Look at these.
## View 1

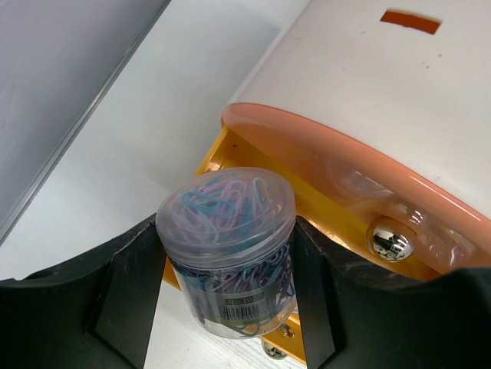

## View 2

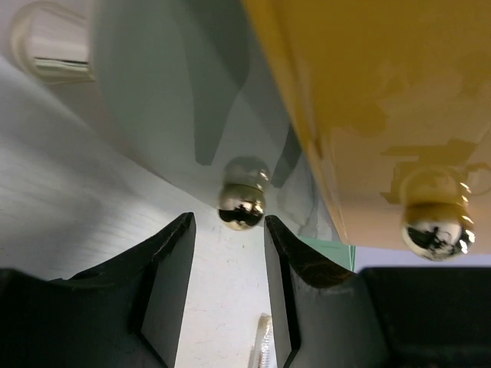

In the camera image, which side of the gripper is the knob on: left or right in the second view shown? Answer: right
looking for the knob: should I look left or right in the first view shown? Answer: right
